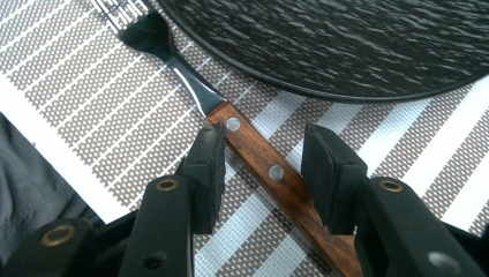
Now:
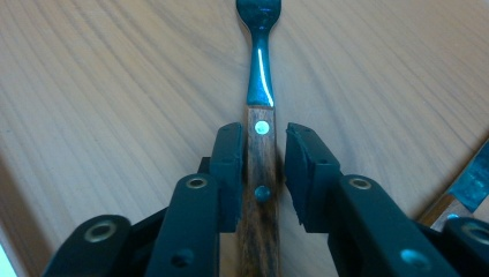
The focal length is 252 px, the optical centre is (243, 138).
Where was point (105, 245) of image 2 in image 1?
on the gripper
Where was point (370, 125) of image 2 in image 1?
out of view
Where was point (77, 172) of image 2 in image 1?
out of view
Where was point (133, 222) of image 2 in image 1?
on the gripper
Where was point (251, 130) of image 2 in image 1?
moved
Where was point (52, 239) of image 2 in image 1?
out of view
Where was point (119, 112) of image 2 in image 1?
out of view
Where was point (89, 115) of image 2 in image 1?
out of view
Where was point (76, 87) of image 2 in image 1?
out of view
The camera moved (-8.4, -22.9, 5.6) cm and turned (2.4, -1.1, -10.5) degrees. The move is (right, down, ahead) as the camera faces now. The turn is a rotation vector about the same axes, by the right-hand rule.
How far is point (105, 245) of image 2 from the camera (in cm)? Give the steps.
Match in image 1: it moves with the camera, so can't triangulate
Depth by eye ≈ 5.3 cm
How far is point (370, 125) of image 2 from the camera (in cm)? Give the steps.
Match in image 1: out of view, so can't triangulate
Depth by eye ≈ 11.9 cm
